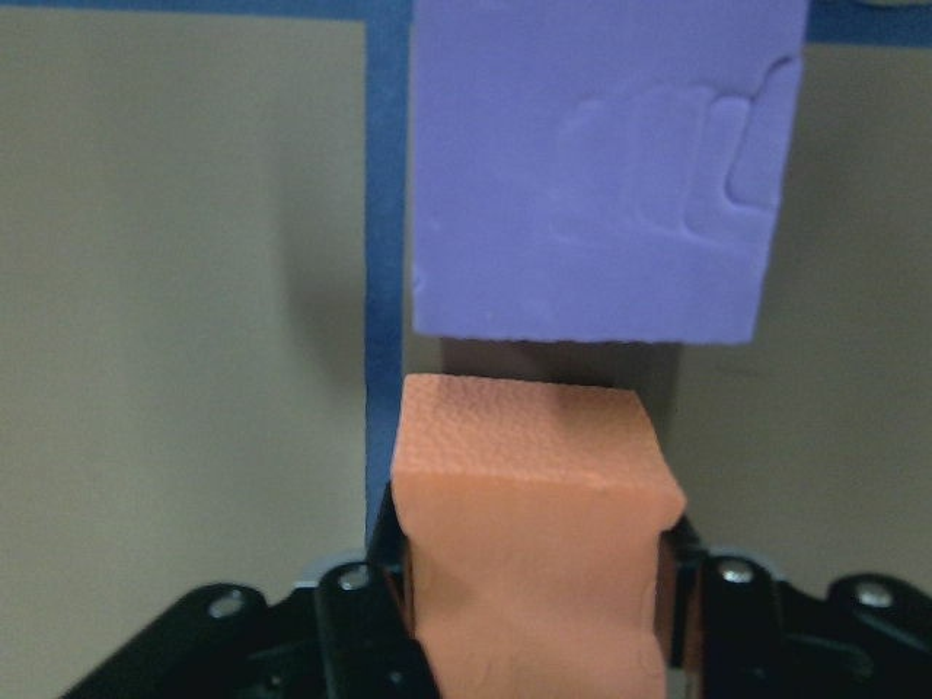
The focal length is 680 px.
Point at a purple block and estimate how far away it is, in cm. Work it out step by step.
Pixel: (603, 139)
Endpoints: (414, 171), (782, 171)
Span in pixels = 782 - 414 = 368 px
Physical span ≈ 6.0 cm
Distance from the camera = focal length · physical span / span in pixels = 680 · 6.0 / 368 = 11.1 cm
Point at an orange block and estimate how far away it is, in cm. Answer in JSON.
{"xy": [539, 495], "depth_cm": 13.3}
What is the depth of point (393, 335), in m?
0.18
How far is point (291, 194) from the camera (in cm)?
17.1
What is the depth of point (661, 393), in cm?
18.4
